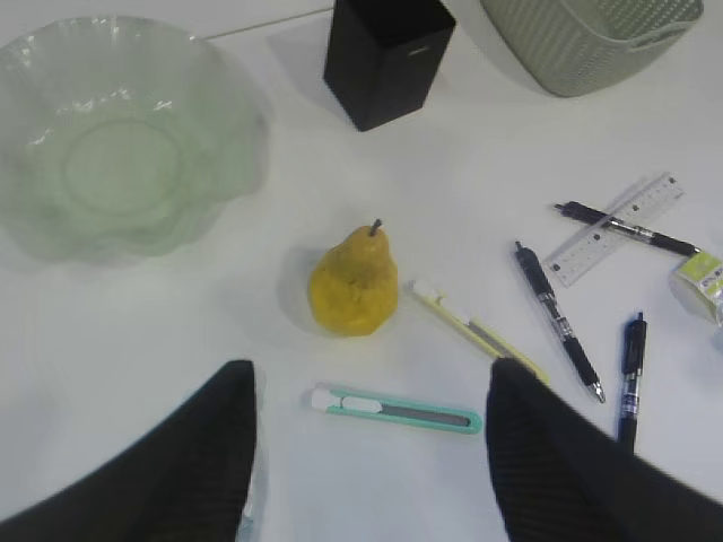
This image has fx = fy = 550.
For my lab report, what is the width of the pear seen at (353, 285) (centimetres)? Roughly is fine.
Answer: 7 cm.
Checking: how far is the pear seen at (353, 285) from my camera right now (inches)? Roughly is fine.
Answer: 15 in.
